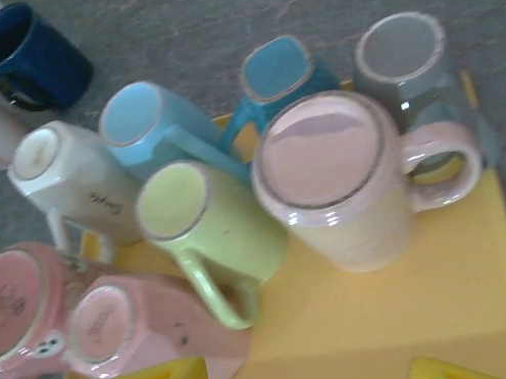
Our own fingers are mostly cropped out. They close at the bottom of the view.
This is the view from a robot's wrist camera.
> Identify the one nearer the gripper fingertips: the white mug at [63, 168] or the grey mug at [401, 61].
a: the grey mug
b: the white mug
a
> Tell me whether the yellow tray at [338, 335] sits left of the fingers.
a: No
b: Yes
a
> Along the approach direction, how far is the yellow tray past the fingertips?
a: 0.083 m
b: 0.162 m
b
